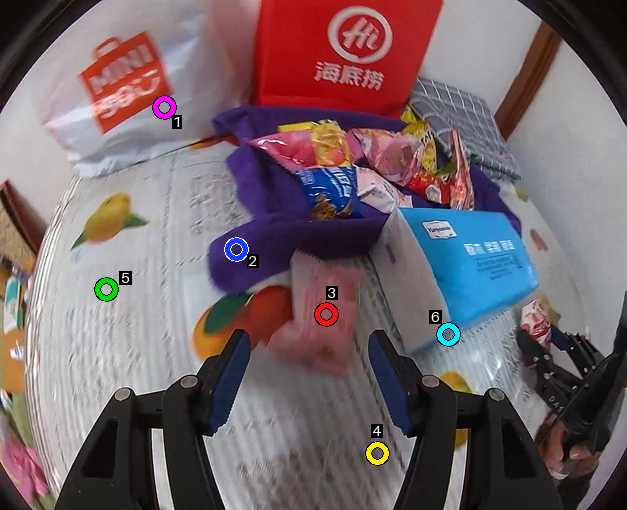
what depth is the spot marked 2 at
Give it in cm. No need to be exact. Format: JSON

{"answer_cm": 14}

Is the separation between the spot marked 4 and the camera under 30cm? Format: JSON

{"answer": true}

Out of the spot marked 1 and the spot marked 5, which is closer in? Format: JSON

{"answer": "spot marked 5"}

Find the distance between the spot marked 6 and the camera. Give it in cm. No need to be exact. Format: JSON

{"answer_cm": 13}

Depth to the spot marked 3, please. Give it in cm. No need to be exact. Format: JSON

{"answer_cm": 14}

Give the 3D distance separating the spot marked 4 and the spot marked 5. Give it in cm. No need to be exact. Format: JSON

{"answer_cm": 22}

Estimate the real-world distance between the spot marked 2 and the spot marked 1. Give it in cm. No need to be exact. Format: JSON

{"answer_cm": 19}

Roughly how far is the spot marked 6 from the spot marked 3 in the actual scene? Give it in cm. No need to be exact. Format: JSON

{"answer_cm": 8}

